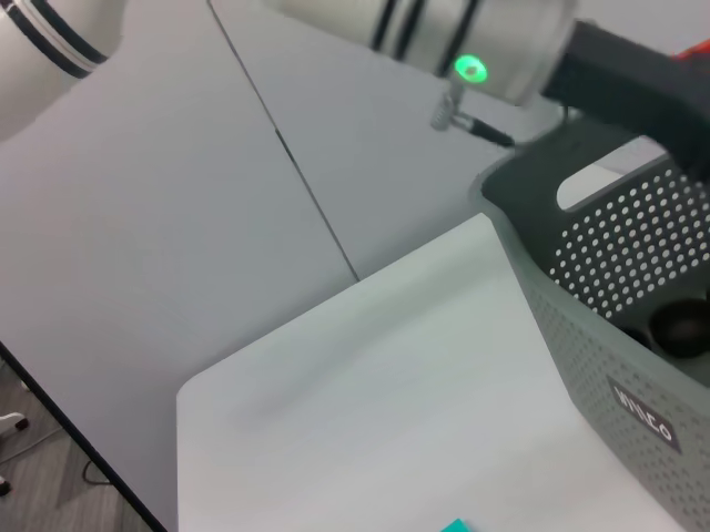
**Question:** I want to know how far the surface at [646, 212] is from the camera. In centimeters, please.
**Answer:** approximately 52.0 centimeters

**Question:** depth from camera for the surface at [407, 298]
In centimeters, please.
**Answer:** approximately 75.6 centimeters

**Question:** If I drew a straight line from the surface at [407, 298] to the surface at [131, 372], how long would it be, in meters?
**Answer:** approximately 0.359 meters

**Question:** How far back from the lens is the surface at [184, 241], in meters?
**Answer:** approximately 0.797 meters

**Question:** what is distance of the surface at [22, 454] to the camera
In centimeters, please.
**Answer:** approximately 253.3 centimeters

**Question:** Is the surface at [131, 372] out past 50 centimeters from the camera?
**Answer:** yep

